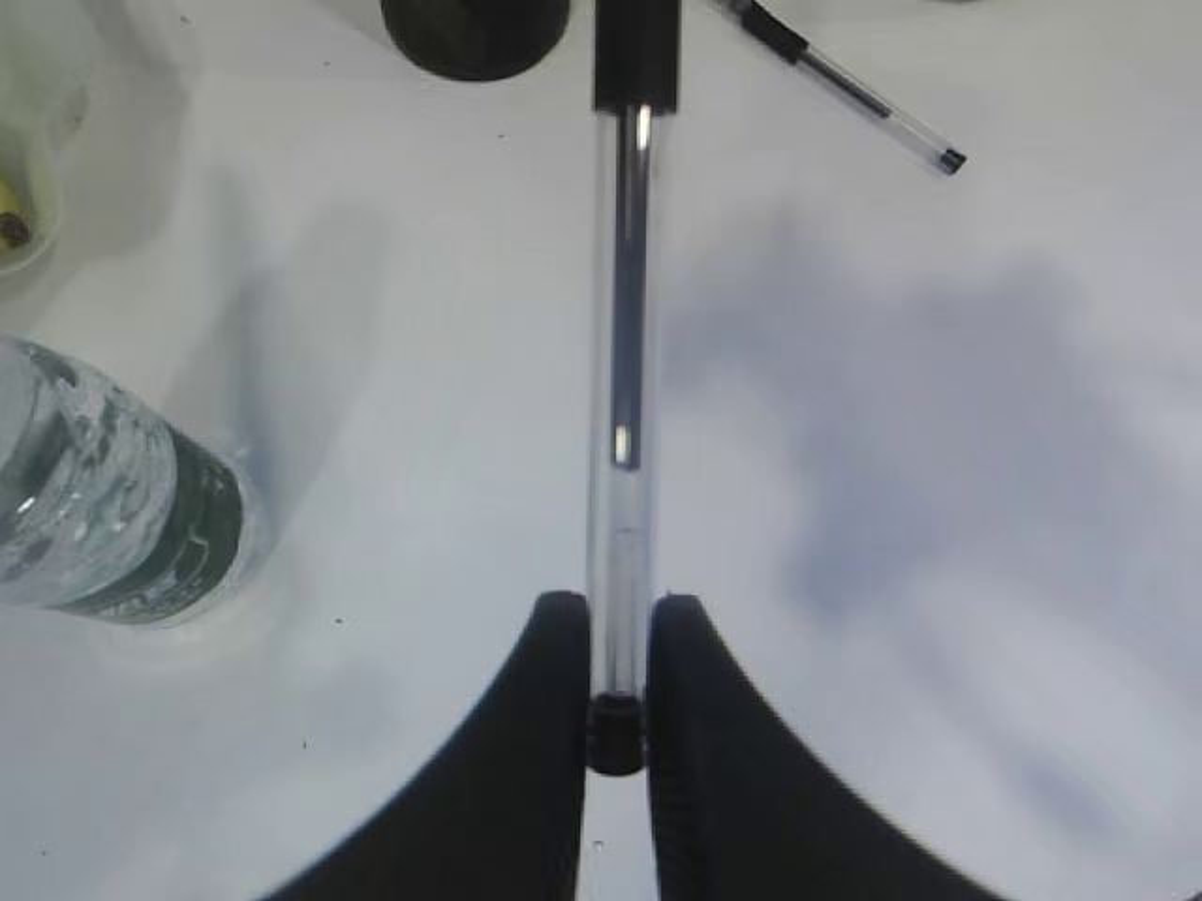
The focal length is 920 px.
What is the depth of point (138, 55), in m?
0.385
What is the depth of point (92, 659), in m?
0.310
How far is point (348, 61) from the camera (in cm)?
38.9
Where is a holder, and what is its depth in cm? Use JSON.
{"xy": [474, 34], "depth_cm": 36.6}
